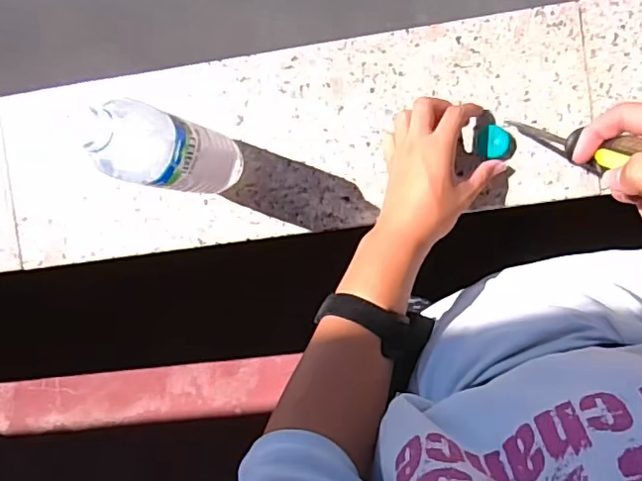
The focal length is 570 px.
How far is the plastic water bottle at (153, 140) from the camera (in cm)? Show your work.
Endpoints: (84, 127), (242, 173)
True size ~ 14.0 cm
Size in the image = sqrt((242 - 84)**2 + (173 - 127)**2) = 165 px
Depth = focal length * true size / size in the image = 570 * 14.0 / 165 = 48.4 cm
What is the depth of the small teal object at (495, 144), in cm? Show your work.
Endpoints: (476, 142), (513, 142)
True size ~ 3.5 cm
Size in the image = 513 - 476 = 37 px
Depth = focal length * true size / size in the image = 570 * 3.5 / 37 = 53.9 cm
